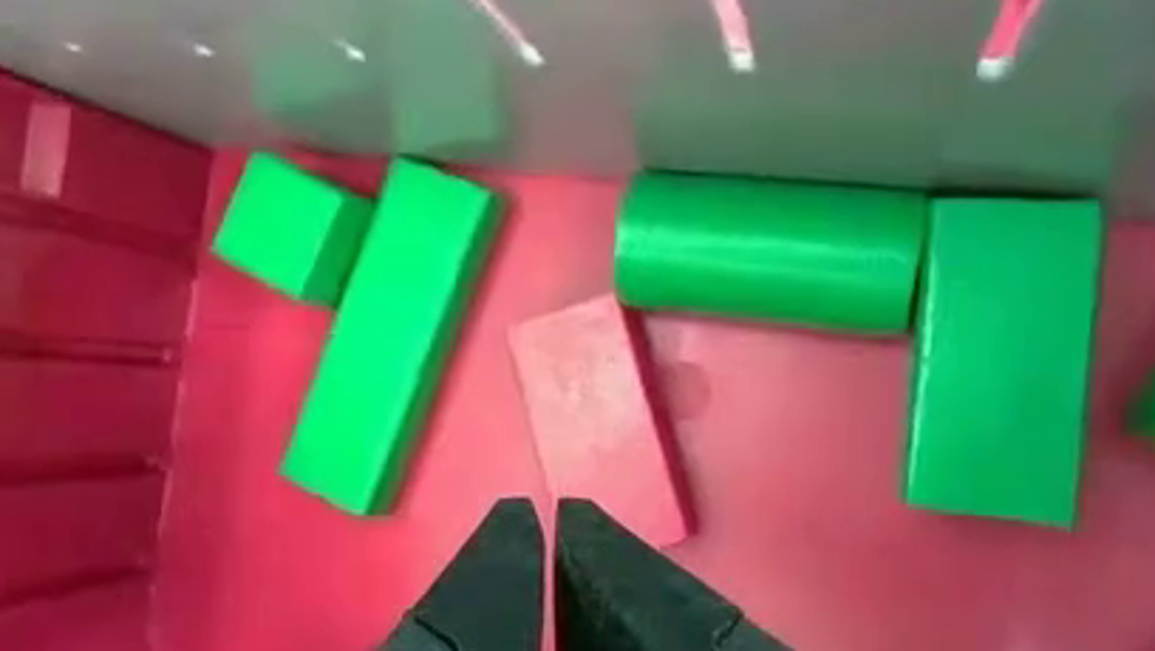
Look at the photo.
Prompt: Which half of the photo would you search to find the long green block near (389, 329), left or right?
Response: Left

Prompt: Which sideways nudge to the wider green block near (1003, 355) is the risky one with the red block near (598, 414) nearby, right or left from the camera's view?
Response: Left

Prompt: An arrow in the image starts at the red block near (598, 414) and ends at the wider green block near (1003, 355). Ignoring vertical movement, which way does it point, left or right?
Response: Right

